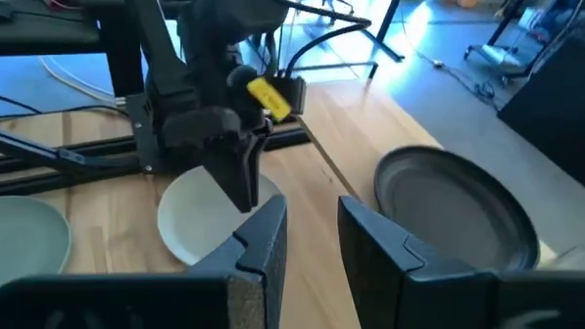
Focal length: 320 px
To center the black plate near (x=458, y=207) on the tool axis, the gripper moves 207 millimetres to the right and 151 millimetres down.
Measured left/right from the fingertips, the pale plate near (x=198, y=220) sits 149 millimetres to the left.
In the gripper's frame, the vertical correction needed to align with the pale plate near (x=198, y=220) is 214 millimetres down.
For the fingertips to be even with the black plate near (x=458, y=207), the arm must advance 261 millimetres.
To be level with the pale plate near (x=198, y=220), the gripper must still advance 326 millimetres.
